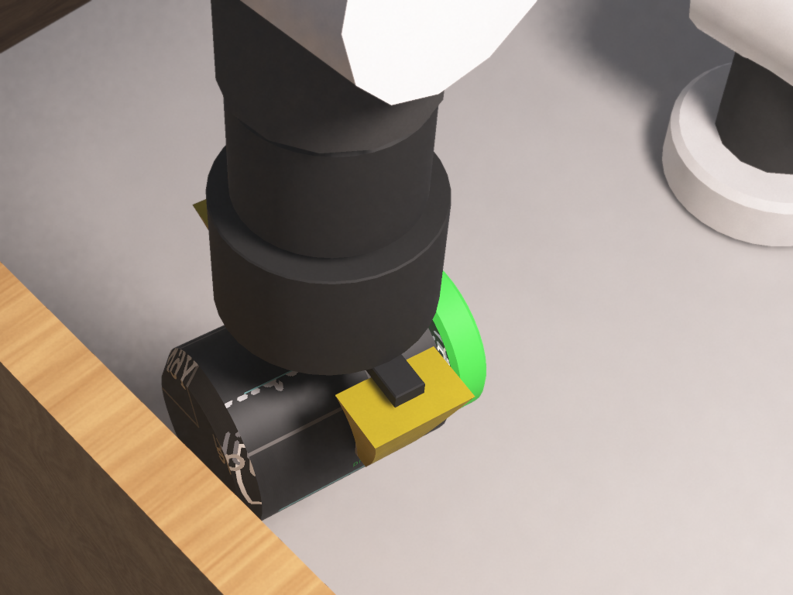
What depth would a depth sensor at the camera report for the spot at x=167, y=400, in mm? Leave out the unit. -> 506
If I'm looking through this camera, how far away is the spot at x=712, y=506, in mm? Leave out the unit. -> 648
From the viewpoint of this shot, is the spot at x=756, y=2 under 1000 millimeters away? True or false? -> true
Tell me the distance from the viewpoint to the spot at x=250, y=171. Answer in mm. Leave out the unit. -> 395
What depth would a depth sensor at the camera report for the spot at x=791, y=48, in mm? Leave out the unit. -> 643
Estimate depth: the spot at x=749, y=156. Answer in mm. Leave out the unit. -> 723
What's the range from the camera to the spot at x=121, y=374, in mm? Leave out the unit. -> 687
